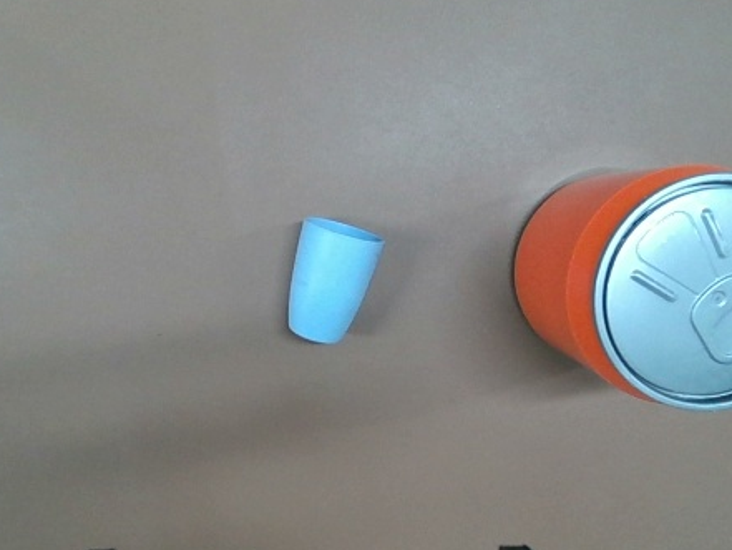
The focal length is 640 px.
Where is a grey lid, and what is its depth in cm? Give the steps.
Pixel: (716, 283)
Opposite edges: (715, 175), (715, 407)
Size in pixels = 407 - 175 = 232 px
Real size: about 16.3 cm
Depth = focal length * real size / size in pixels = 640 * 16.3 / 232 = 45.0 cm
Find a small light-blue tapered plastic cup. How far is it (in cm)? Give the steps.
Pixel: (336, 263)
Opposite edges: (294, 270), (364, 294)
Size in pixels = sqrt((364 - 294)^2 + (294 - 270)^2) = 74 px
Real size: about 6.9 cm
Depth = focal length * real size / size in pixels = 640 * 6.9 / 74 = 59.7 cm
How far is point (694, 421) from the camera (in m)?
0.661
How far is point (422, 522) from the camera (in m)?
0.687
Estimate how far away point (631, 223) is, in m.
0.436
